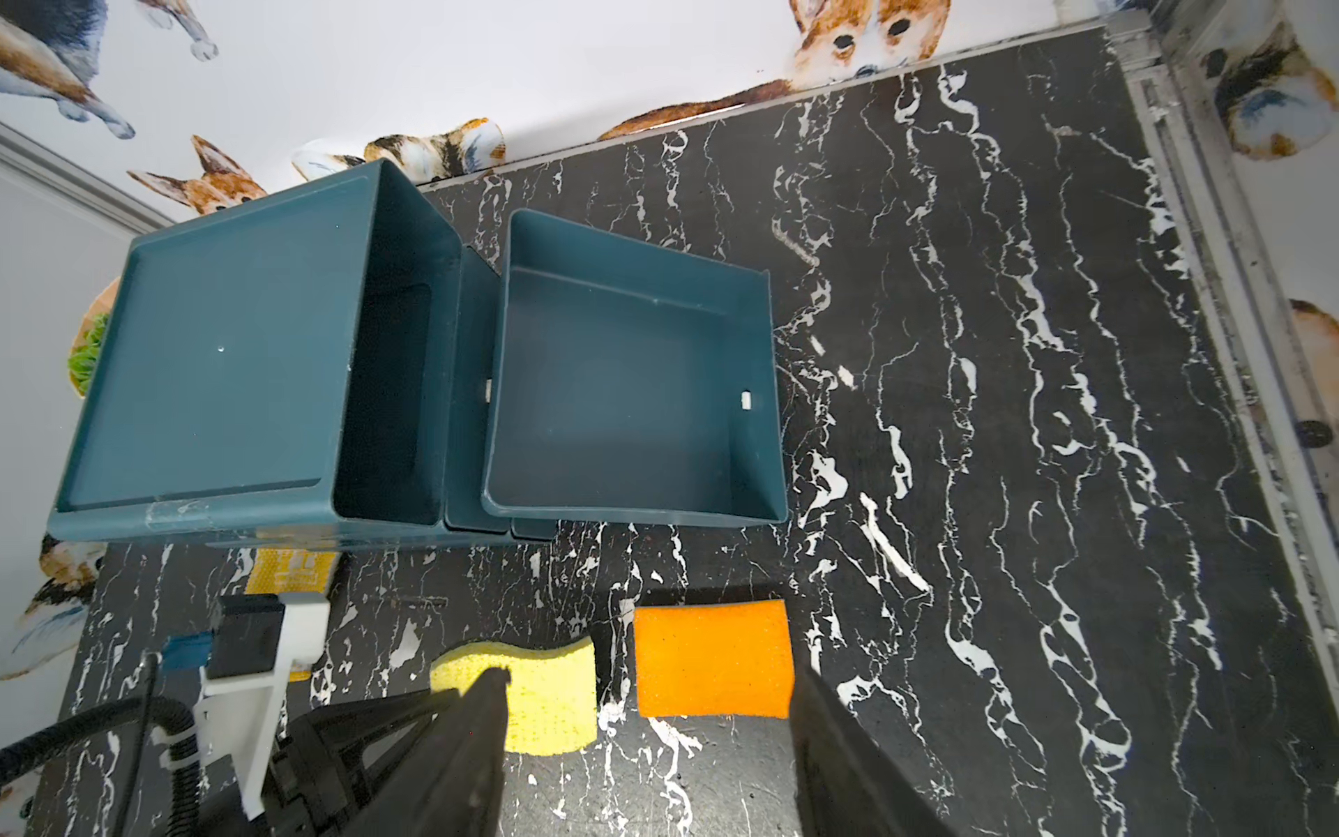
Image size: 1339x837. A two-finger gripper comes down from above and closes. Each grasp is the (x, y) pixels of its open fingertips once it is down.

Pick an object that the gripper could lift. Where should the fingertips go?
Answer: [[708, 588], [720, 726]]

